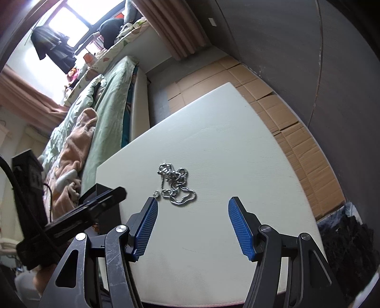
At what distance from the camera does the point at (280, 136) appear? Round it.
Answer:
Somewhere near 61 centimetres.
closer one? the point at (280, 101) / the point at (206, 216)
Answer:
The point at (206, 216) is nearer.
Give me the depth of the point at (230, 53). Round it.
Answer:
Approximately 99 centimetres.
